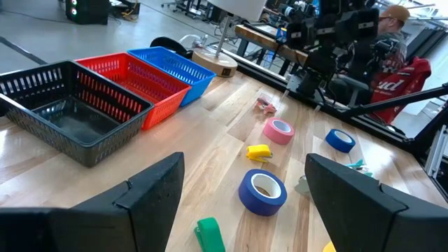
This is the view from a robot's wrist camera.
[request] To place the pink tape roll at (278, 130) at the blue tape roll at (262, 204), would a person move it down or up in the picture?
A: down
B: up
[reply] A
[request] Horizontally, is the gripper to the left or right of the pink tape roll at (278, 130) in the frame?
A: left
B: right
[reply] A
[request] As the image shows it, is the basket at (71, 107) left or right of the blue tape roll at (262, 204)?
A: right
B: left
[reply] B
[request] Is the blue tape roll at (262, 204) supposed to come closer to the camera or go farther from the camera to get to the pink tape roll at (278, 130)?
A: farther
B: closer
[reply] A
